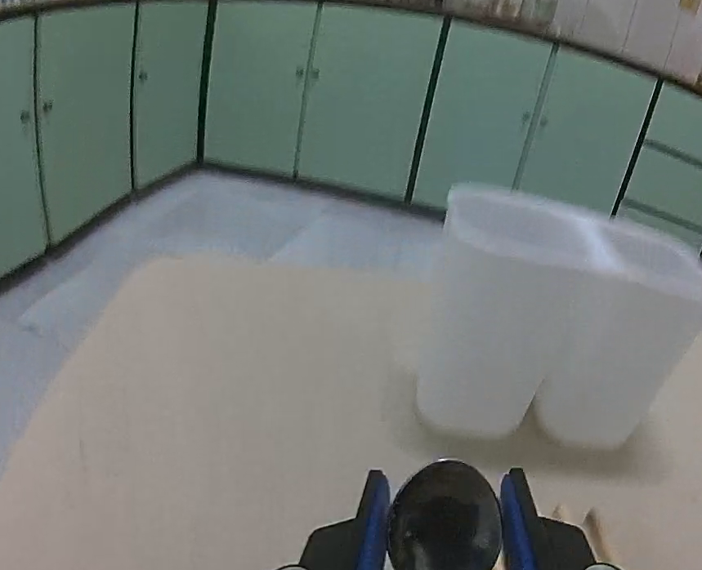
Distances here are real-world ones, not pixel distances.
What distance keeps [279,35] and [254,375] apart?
5.739 feet

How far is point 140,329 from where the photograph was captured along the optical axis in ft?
1.066

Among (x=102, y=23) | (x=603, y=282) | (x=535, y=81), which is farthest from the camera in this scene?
(x=535, y=81)

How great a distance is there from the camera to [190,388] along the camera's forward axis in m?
0.283

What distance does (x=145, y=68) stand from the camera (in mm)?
1538

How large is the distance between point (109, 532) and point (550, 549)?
204 mm

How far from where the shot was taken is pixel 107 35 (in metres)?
1.300

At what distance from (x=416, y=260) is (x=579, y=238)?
1320 millimetres

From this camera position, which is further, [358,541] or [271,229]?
[271,229]

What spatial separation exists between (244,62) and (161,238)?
78.1cm

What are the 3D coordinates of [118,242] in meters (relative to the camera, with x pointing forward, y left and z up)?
(1.491, 0.750, 0.156)

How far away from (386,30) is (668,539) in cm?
172.0

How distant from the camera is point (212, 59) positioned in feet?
6.045

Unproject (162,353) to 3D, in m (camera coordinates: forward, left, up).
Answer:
(0.307, 0.123, -0.040)

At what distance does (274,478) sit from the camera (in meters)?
0.235

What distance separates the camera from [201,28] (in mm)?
1752

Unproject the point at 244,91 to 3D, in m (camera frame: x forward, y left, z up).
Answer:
(1.865, 0.442, 0.768)

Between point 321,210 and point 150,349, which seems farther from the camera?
point 321,210

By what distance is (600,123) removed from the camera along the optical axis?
146.3 cm

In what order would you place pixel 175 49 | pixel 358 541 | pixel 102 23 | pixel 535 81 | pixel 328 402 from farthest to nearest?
pixel 175 49 > pixel 535 81 > pixel 102 23 > pixel 328 402 > pixel 358 541

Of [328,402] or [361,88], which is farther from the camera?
[361,88]

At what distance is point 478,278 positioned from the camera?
22.1 centimetres

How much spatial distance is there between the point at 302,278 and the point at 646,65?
4.994 feet
